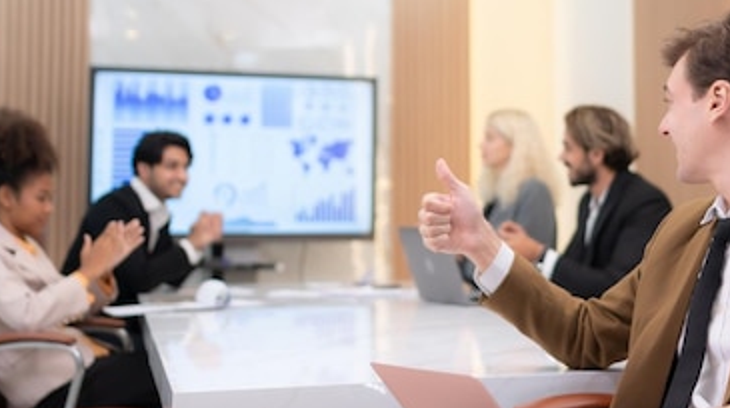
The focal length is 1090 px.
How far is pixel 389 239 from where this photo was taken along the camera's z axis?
22.2ft

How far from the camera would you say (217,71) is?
6.40m

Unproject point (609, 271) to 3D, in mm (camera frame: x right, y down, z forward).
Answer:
(801, 221, 3544)

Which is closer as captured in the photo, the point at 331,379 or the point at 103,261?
the point at 331,379

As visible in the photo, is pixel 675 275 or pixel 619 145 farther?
pixel 619 145

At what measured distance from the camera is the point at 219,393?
1.90 m

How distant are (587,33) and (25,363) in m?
4.25

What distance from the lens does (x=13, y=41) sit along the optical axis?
245 inches

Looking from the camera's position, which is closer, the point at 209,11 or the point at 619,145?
the point at 619,145

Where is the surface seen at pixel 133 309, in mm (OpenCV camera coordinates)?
(-755, 343, 3673)

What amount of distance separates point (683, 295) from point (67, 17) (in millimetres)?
5169

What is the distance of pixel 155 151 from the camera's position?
4.75 metres

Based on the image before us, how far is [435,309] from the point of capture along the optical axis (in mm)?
3676

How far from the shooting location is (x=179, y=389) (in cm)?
192

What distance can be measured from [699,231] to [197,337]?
56.2 inches

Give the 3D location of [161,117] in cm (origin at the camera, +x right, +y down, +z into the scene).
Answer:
(-114, -49, 630)

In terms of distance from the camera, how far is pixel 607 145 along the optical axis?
397cm

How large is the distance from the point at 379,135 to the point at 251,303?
9.16 feet

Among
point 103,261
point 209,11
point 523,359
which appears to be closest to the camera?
point 523,359

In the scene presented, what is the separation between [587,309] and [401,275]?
186 inches

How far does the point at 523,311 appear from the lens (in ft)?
6.71

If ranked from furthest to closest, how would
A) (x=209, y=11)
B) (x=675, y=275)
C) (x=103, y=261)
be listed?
(x=209, y=11) > (x=103, y=261) > (x=675, y=275)

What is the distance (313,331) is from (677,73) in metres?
1.42
